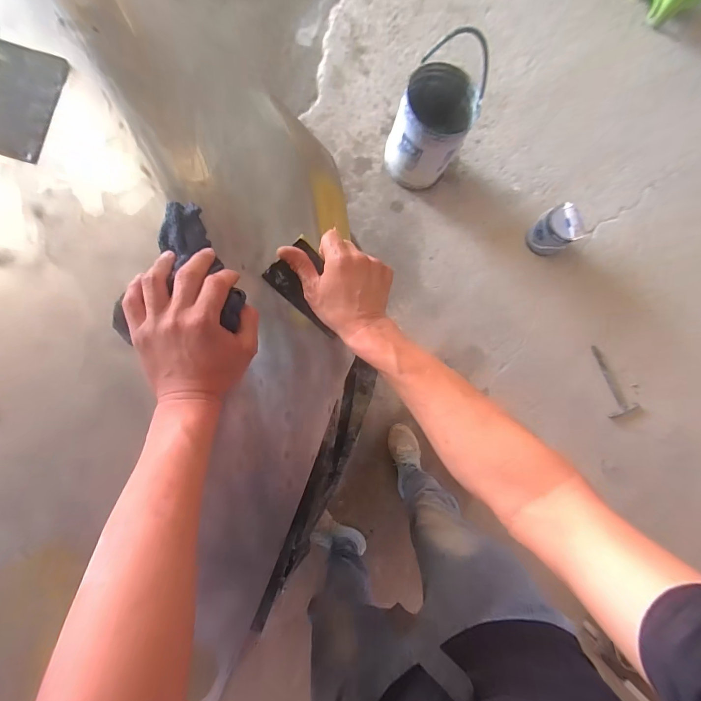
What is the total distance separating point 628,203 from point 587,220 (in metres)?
0.217

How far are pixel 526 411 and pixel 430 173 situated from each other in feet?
3.624

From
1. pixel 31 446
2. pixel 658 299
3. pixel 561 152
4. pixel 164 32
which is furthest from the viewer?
pixel 561 152

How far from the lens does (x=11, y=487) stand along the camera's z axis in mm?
316

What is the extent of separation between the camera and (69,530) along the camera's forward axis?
340mm

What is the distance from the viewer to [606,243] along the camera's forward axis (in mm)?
1716

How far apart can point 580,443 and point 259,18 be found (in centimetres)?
245.2

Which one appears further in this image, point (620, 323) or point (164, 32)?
point (620, 323)

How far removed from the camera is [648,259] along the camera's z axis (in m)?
1.659

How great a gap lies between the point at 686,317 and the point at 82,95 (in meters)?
2.125

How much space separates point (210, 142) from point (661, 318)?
1929mm

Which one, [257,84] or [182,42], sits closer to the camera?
[182,42]

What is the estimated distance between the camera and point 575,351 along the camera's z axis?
155.6 cm

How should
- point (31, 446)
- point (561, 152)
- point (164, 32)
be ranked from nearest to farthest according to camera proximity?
point (31, 446) → point (164, 32) → point (561, 152)

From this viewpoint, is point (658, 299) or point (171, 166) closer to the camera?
point (171, 166)

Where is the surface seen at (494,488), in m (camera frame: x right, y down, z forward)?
(0.138, 0.133, 0.337)

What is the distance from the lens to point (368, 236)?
1511 mm

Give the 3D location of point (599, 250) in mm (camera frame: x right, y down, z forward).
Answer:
(1199, -481, 1689)

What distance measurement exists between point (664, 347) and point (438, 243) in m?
1.121

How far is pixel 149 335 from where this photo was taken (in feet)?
1.050

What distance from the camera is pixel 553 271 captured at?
157.5 cm

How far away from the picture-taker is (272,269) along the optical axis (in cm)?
42.3

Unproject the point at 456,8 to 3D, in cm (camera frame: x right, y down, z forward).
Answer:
(54.4, -174.8, 179.7)
